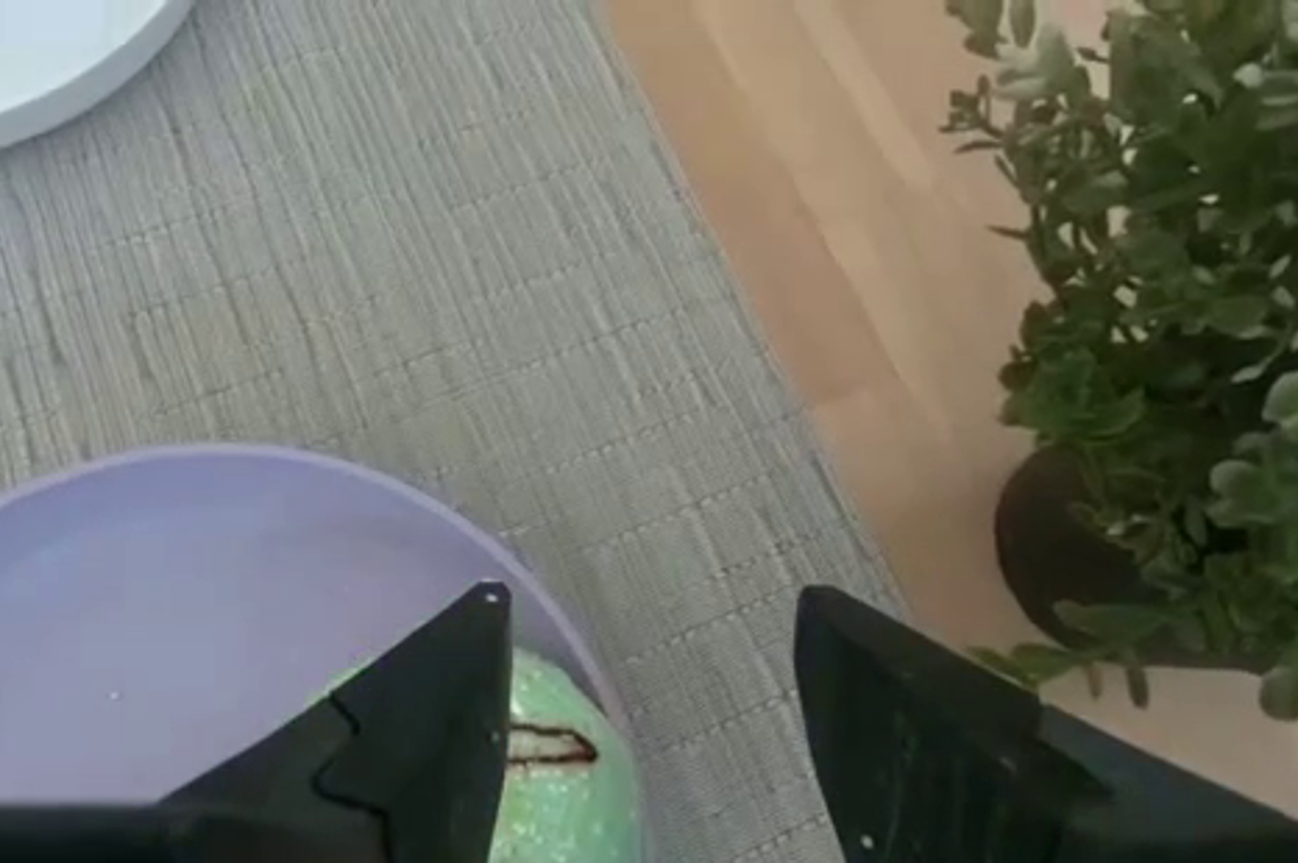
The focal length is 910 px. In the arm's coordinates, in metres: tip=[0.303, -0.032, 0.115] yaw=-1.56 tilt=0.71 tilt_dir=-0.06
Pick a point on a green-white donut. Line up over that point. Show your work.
Green-white donut: pixel (558, 811)
Where the gripper would land: (594, 735)
Error right in the image ≈ -0.008 m
Error up in the image ≈ -0.015 m
Image right, in the arm's axes = (cos(yaw), sin(yaw)) = (cos(-1.56), sin(-1.56)) = (0.011, -1.000)
Image up, in the arm's axes = (-sin(yaw), cos(yaw)) = (1.000, 0.011)
Move = error right * image right + error up * image up = -0.008 * (0.011, -1.000) + (-0.015) * (1.000, 0.011) = (-0.015, 0.008) m
New position = tip + move = (0.303, -0.032) + (-0.015, 0.008) = (0.288, -0.024) m
Distance to move = sqrt((-0.015)^2 + 0.008^2) = 0.017 m
Lined up before moving (within 0.02 m)? 0.017 < 0.02, so yes
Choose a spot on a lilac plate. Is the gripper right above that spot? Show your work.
Lilac plate: pixel (101, 641)
Where the gripper would land: (594, 735)
Error right in the image ≈ -0.118 m
Error up in the image ≈ 0.024 m
Image right, in the arm's axes = (cos(yaw), sin(yaw)) = (cos(-1.56), sin(-1.56)) = (0.011, -1.000)
Image up, in the arm's axes = (-sin(yaw), cos(yaw)) = (1.000, 0.011)
Move = error right * image right + error up * image up = -0.118 * (0.011, -1.000) + 0.024 * (1.000, 0.011) = (0.023, 0.118) m
New position = tip + move = (0.303, -0.032) + (0.023, 0.118) = (0.326, 0.086) m
Distance to move = sqrt(0.023^2 + 0.118^2) = 0.120 m
Lined up (within 0.02 m)? 0.120 >= 0.02, so no
